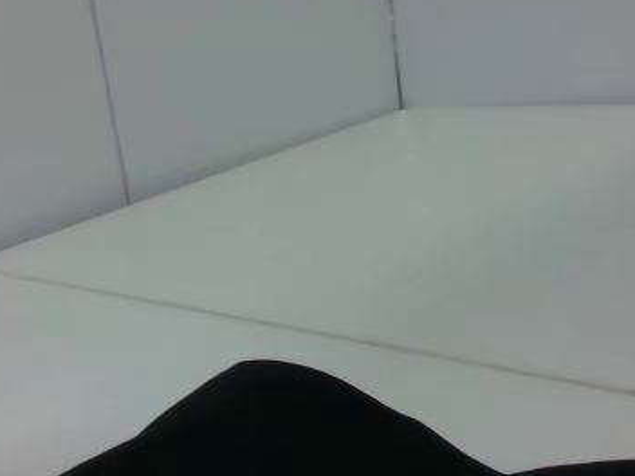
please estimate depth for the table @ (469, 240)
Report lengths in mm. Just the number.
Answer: 739
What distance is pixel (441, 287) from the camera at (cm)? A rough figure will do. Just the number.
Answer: 65
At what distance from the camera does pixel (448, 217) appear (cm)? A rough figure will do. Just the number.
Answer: 80
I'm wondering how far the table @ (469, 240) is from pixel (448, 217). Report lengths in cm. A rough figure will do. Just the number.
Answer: 7
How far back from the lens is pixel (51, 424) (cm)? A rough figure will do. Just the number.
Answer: 52
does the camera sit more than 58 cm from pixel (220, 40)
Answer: Yes
